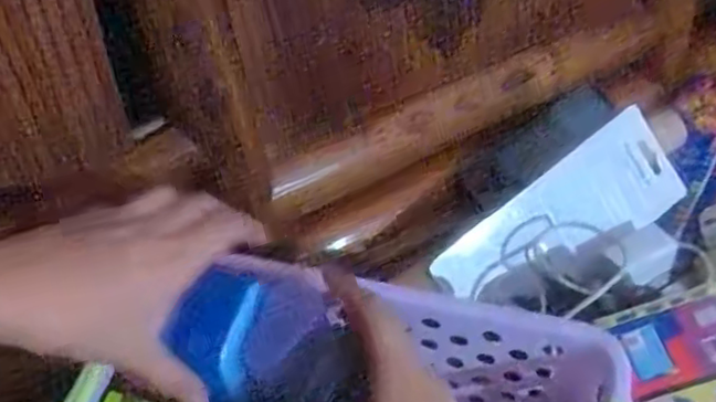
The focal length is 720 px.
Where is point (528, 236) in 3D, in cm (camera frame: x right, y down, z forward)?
(12.7, 2.7, 53.8)

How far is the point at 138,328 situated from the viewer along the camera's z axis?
0.332 metres

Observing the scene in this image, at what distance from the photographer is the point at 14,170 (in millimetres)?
441

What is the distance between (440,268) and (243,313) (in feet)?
0.589

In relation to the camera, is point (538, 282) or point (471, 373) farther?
point (538, 282)

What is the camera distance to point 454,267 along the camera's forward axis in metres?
0.524

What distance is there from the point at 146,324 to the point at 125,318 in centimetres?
1.3

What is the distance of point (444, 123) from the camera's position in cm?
58.7

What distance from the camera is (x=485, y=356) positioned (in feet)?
1.481

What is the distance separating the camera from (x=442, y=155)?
2.005ft

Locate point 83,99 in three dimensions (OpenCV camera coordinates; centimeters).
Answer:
(-16.9, -6.2, 44.5)

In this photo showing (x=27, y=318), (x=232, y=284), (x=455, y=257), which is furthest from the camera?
(x=455, y=257)

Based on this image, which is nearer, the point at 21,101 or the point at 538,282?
the point at 21,101

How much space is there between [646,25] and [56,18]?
0.483m

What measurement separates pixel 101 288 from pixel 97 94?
174 millimetres

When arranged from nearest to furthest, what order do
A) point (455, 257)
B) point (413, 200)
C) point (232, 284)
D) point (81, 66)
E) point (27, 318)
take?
point (27, 318), point (232, 284), point (81, 66), point (455, 257), point (413, 200)

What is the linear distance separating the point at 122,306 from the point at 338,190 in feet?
0.856

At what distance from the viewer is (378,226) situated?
0.600m

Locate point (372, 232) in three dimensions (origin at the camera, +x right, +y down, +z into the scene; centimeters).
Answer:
(1.2, 2.6, 59.8)

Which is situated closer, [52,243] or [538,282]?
[52,243]

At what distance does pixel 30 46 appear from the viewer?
16.12 inches

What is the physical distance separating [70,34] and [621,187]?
39.9cm

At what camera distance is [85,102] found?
1.467ft
